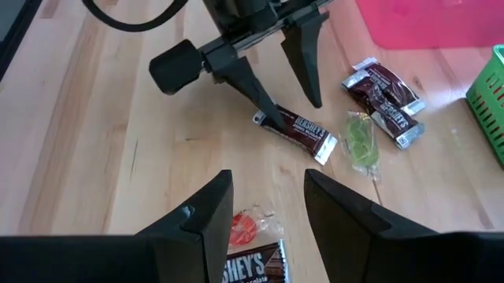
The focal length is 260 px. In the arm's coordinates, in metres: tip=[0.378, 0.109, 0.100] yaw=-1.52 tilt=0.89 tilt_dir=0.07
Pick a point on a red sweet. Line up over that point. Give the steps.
Red sweet: at (246, 229)
Going straight down, the gripper lands at: (268, 232)
Offset right in the picture: about -0.017 m
Offset up in the picture: about 0.002 m
Picture right, in the arm's axes = (cos(yaw), sin(yaw)) = (cos(-1.52), sin(-1.52)) = (0.051, -0.999)
Picture up, in the arm's axes = (-sin(yaw), cos(yaw)) = (0.999, 0.051)
Move = offset right * picture right + offset up * picture up = -0.017 * (0.051, -0.999) + 0.002 * (0.999, 0.051) = (0.001, 0.017) m
Goal = tip + move = (0.378, 0.109) + (0.001, 0.017) = (0.379, 0.126) m
Length of the move = sqrt(0.001^2 + 0.017^2) = 0.017 m
Lined up already (within 0.02 m)? 0.017 < 0.02, so yes
